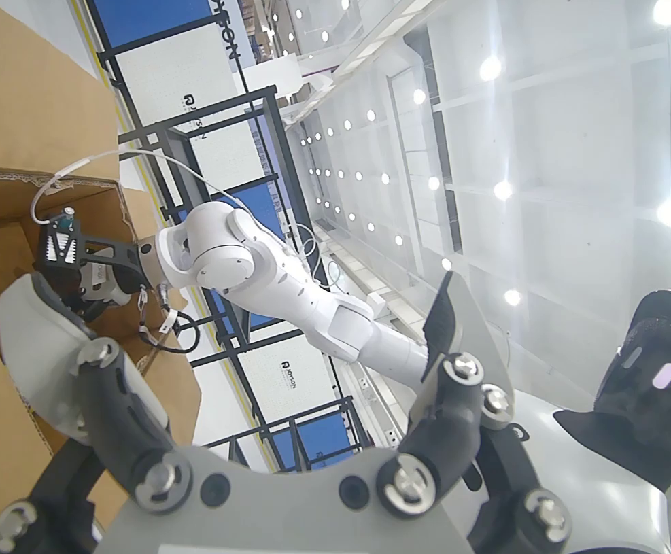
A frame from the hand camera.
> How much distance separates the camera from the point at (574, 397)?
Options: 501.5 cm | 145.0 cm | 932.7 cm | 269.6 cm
501.5 cm
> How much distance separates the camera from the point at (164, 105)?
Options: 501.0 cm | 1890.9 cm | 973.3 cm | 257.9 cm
257.9 cm
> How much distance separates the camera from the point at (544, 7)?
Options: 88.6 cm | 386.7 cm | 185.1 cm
386.7 cm
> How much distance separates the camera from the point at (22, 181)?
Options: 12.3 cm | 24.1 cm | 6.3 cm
24.1 cm
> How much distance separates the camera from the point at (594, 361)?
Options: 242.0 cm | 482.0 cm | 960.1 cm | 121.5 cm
482.0 cm
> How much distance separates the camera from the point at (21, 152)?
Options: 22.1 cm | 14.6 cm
22.1 cm
